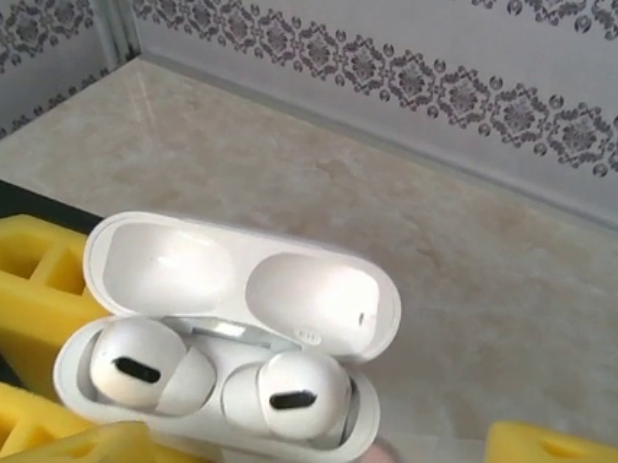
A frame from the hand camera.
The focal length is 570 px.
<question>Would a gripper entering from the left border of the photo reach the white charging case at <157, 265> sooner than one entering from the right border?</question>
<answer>yes</answer>
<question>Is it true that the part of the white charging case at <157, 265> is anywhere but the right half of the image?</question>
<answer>yes</answer>
